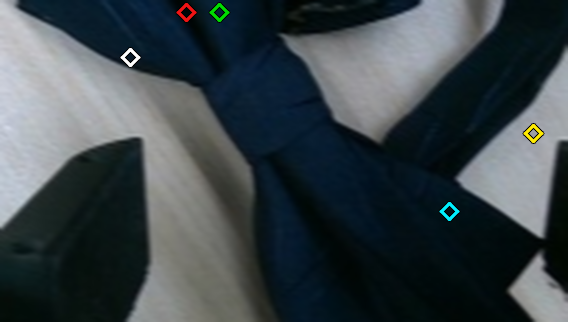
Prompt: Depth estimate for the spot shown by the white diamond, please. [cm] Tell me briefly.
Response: 10.8cm from the camera.

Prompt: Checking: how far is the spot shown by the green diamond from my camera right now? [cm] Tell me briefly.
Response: Somewhere near 9.8cm.

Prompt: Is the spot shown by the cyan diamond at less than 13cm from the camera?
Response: Yes.

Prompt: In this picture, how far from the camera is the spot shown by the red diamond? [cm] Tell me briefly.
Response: 10.2cm from the camera.

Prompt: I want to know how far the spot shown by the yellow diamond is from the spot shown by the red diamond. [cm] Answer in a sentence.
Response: That's roughly 8.0cm.

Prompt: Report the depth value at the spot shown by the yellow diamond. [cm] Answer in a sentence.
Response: The spot shown by the yellow diamond sits about 13.3cm away.

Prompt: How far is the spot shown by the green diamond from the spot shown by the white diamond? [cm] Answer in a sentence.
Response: It comes to 2.0cm.

